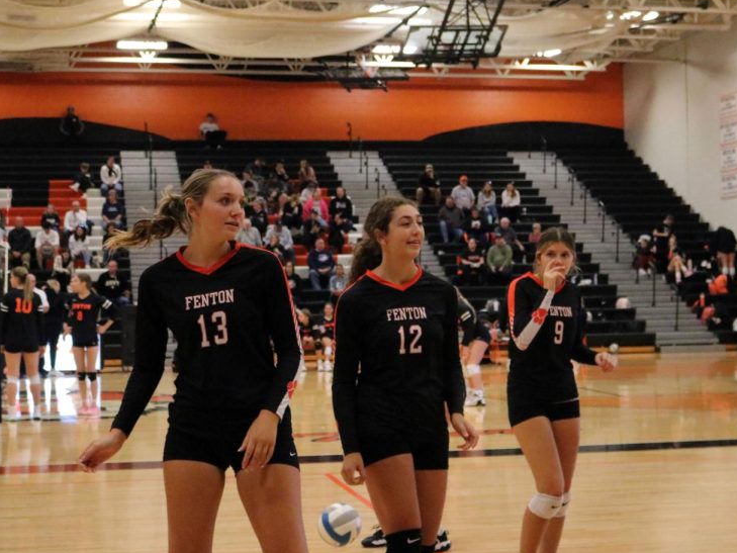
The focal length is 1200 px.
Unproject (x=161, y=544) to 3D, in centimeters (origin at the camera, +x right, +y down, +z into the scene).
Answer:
(-122, 158, 723)

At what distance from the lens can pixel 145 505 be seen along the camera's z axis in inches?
335

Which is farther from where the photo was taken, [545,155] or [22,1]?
[545,155]

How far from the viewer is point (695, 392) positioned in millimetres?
16326

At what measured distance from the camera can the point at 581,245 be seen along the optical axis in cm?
3068

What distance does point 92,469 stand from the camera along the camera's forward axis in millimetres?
4099

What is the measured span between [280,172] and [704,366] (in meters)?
13.1

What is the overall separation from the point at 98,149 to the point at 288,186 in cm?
652

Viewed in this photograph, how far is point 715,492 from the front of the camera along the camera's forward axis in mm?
8570

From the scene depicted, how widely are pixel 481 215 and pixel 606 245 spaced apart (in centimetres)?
402

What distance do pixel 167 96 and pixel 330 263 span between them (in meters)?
10.8

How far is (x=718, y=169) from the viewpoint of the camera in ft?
99.6

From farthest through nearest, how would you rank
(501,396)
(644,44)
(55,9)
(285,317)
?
(644,44) → (55,9) → (501,396) → (285,317)

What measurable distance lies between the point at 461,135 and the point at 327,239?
9.44m

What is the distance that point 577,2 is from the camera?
26.9 m

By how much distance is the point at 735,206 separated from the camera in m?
29.5

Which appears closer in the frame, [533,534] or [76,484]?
[533,534]

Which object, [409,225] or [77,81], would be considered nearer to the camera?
[409,225]

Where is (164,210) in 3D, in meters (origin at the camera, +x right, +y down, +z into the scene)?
(-0.71, -0.23, 4.25)

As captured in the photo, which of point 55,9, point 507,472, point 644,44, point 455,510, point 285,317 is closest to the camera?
point 285,317

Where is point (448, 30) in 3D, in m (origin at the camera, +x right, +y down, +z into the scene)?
(1.41, -4.35, 21.12)

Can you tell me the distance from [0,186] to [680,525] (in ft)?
87.6

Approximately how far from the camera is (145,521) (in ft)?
26.1
